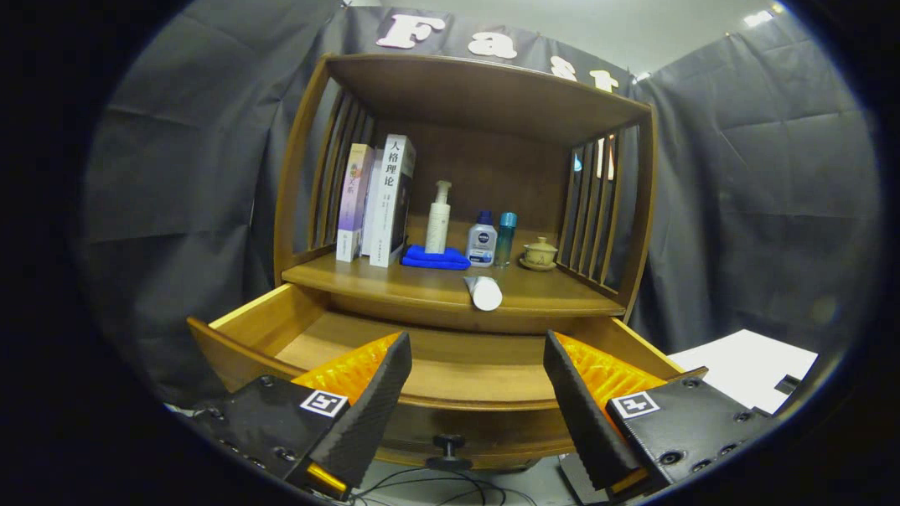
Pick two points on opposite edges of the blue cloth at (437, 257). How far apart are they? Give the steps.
Actual span ≈ 12.7 cm
Edge pixels: (404, 255), (469, 260)
Span in the image = sqrt((469 - 404)^2 + (260 - 255)^2) = 65 px
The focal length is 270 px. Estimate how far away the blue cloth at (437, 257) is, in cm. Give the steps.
Distance from the camera = focal length * actual span / span in the image = 270 * 12.7 / 65 = 52.8 cm
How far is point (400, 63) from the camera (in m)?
0.341
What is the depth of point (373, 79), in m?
0.392
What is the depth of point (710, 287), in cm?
89.6
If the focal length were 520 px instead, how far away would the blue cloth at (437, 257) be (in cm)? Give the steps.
Distance from the camera = focal length * actual span / span in the image = 520 * 12.7 / 65 = 101.6 cm
